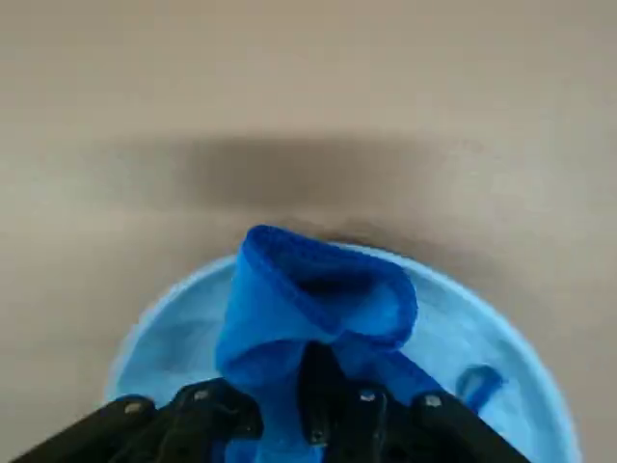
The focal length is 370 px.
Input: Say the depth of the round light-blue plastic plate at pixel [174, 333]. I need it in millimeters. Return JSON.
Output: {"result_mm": 169}
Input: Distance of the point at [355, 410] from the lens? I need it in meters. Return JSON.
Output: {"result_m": 0.093}
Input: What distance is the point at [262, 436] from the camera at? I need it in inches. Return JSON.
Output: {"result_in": 4.4}
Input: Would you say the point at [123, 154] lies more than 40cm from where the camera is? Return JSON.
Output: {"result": false}
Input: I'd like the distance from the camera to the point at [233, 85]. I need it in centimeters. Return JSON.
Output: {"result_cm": 16.2}
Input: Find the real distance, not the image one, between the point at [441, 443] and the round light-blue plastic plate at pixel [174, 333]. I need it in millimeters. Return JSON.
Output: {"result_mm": 123}
